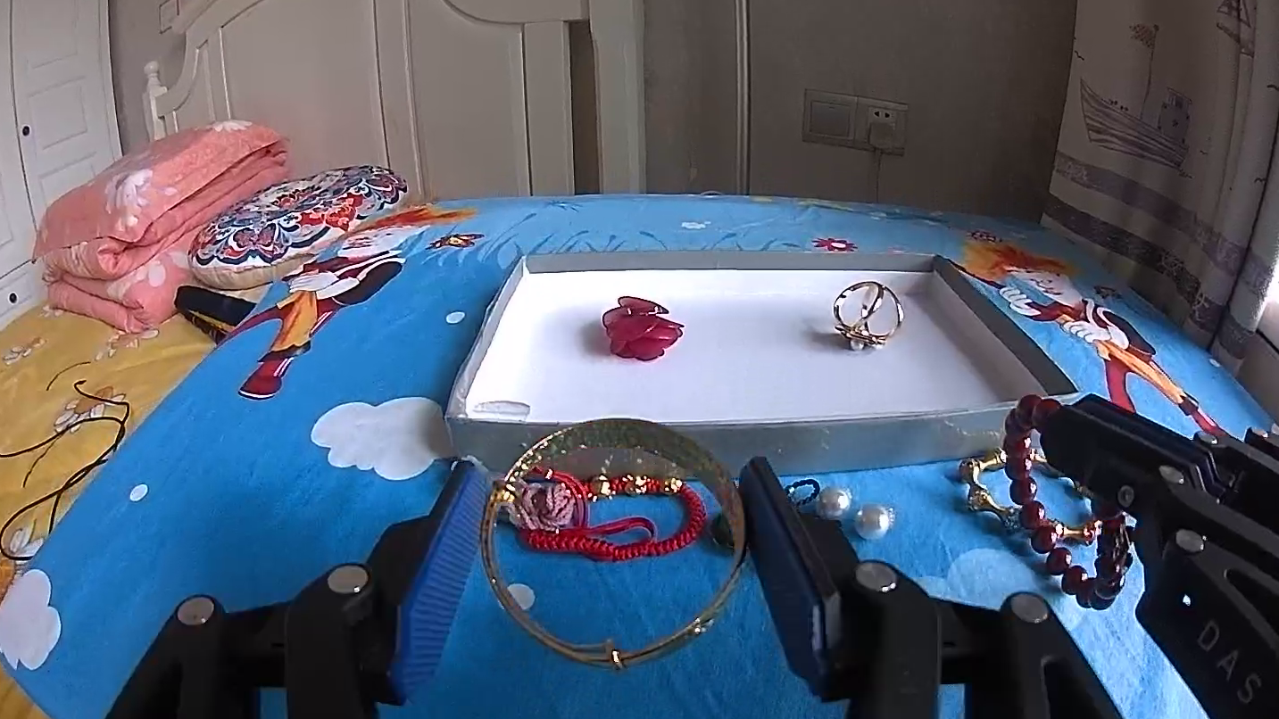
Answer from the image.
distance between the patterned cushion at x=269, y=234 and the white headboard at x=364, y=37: 53 centimetres.
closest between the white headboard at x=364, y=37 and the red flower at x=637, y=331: The red flower.
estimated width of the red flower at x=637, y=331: 4 centimetres.
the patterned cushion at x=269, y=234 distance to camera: 64 centimetres.
